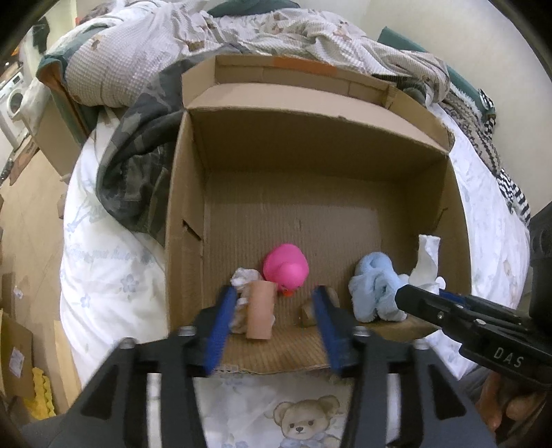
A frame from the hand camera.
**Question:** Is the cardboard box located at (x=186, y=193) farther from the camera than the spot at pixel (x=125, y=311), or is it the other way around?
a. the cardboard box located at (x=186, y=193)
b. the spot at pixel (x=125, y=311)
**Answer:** b

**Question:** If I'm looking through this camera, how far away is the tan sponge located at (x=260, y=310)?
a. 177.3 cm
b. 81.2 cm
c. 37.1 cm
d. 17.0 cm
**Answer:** d

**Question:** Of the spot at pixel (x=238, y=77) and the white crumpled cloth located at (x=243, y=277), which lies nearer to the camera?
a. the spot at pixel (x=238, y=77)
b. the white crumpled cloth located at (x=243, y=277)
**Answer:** b

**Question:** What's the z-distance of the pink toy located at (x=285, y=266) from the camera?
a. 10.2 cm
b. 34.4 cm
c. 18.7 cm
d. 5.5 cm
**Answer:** c

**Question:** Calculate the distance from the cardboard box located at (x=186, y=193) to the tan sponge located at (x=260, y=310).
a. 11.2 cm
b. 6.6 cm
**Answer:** a

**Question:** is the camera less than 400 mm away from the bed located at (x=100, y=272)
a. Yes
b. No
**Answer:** a

